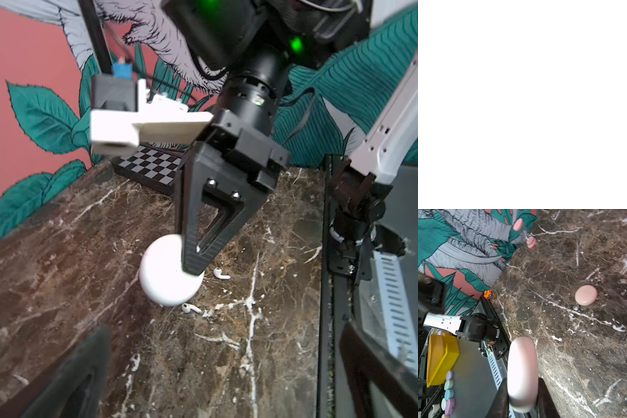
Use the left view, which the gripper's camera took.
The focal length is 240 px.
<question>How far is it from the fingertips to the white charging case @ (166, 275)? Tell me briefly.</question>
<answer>Looks like 8.4 cm.</answer>
